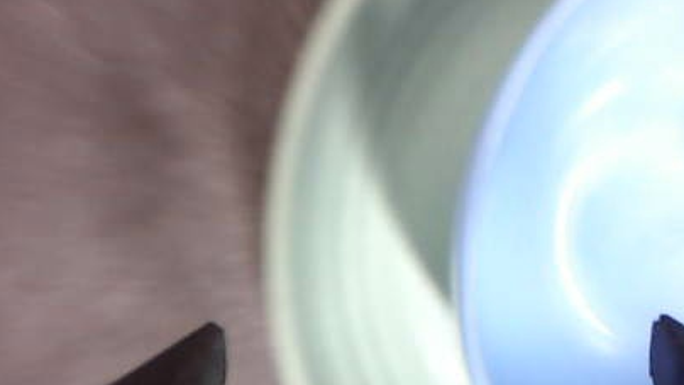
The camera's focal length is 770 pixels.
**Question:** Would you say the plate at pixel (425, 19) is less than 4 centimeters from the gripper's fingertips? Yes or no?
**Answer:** No

